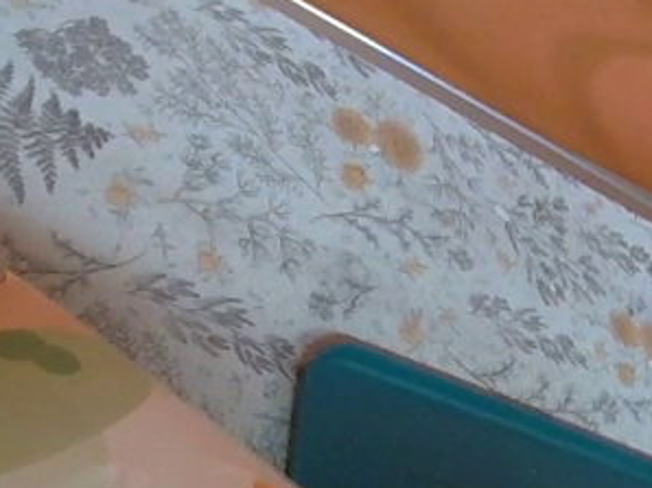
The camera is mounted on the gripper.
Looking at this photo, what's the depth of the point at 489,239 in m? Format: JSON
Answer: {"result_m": 0.600}
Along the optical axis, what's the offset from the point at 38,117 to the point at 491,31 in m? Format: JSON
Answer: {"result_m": 0.214}
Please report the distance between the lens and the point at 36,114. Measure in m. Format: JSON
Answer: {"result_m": 0.430}
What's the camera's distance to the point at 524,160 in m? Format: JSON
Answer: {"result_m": 0.665}
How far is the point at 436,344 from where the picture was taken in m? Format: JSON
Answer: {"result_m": 0.526}
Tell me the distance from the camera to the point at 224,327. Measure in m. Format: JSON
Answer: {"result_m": 0.442}
